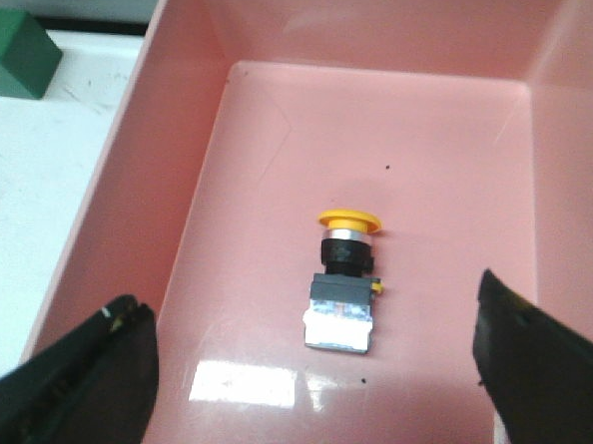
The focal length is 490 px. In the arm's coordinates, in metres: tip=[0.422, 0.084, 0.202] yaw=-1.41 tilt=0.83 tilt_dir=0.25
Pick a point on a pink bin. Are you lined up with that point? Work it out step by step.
Pink bin: at (437, 99)
Spot straight below the gripper: (346, 395)
Error right in the image ≈ 0.075 m
Error up in the image ≈ 0.193 m
Image right, in the arm's axes = (cos(yaw), sin(yaw)) = (cos(-1.41), sin(-1.41)) = (0.160, -0.987)
Image up, in the arm's axes = (-sin(yaw), cos(yaw)) = (0.987, 0.160)
Move = error right × image right + error up × image up = 0.075 × (0.160, -0.987) + 0.193 × (0.987, 0.160) = (0.202, -0.043) m
Goal = tip + move = (0.422, 0.084) + (0.202, -0.043) = (0.624, 0.041) m
Length of the move = √(0.202² + (-0.043)²) = 0.207 m
Lined up (within 0.02 m)? 0.207 ≥ 0.02, so no
